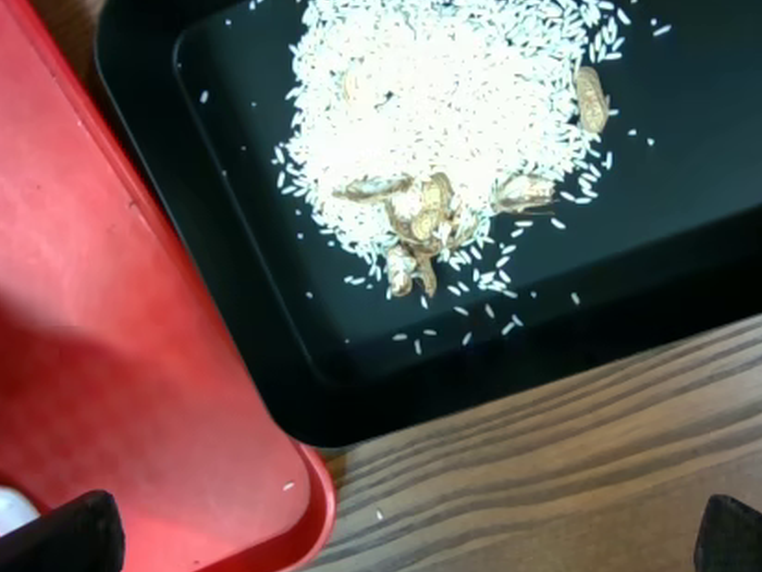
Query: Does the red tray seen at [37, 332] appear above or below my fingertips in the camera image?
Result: above
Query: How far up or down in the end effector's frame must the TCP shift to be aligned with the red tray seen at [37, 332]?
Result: down 5.9 centimeters
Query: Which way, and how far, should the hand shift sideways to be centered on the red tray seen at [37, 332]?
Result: left 17.7 centimeters
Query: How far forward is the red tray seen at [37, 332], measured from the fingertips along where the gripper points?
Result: about 17.7 centimeters
